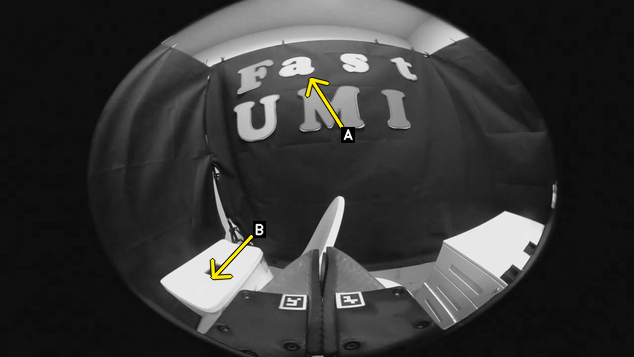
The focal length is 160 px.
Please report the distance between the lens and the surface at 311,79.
83.1 cm
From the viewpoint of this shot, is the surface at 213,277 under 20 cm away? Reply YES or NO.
NO
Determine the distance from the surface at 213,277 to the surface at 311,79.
120.4 cm
